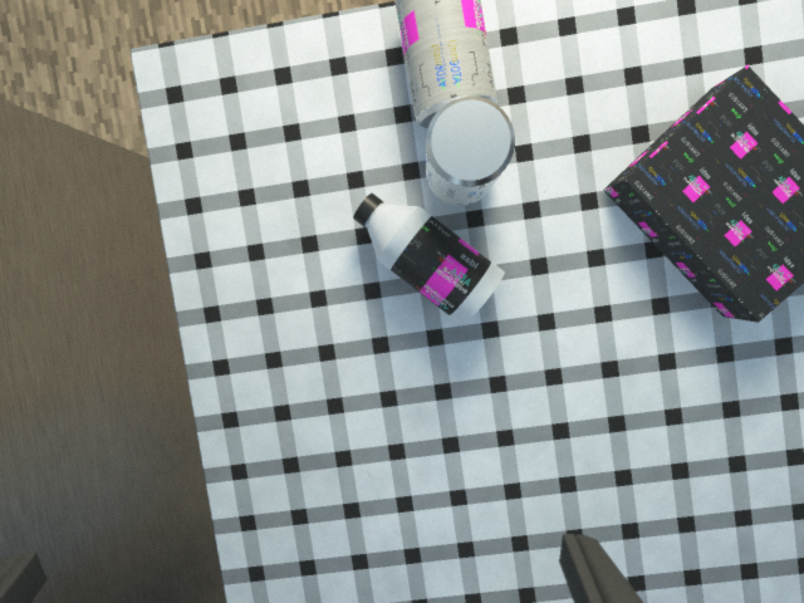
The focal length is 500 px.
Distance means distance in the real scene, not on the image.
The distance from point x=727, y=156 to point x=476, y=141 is 228 mm.
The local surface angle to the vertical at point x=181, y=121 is 90 deg.
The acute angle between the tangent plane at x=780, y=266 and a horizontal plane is 0 deg.
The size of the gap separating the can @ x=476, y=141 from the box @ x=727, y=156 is 105 mm.
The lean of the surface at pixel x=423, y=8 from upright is 65 deg.
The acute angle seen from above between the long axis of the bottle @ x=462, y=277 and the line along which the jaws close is 39 deg.
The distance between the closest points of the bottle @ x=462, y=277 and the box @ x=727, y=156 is 125 mm.
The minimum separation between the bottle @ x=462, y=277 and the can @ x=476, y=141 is 19 mm.
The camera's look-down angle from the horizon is 85 deg.
